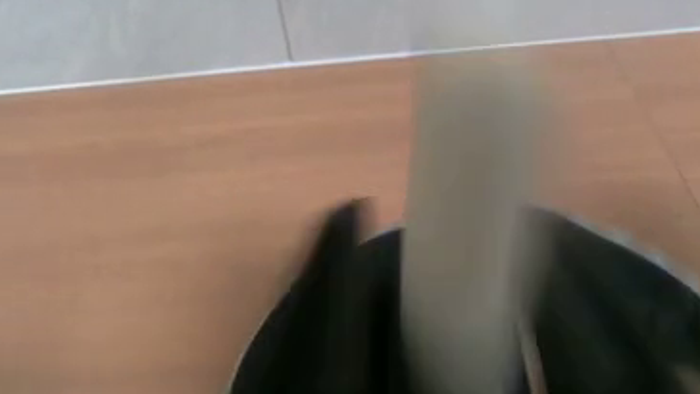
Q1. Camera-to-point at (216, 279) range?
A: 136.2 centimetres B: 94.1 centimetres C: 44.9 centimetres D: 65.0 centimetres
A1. C

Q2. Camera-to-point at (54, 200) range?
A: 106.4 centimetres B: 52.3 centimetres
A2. B

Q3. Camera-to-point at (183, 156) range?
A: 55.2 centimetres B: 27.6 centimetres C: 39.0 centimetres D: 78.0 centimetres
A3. A

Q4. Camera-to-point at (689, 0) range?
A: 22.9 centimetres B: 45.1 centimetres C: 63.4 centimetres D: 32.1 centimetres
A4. C

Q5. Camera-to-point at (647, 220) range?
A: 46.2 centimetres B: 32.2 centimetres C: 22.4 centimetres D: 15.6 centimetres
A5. A

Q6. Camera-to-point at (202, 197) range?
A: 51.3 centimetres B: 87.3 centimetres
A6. A

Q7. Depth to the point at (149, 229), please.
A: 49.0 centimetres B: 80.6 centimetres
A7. A

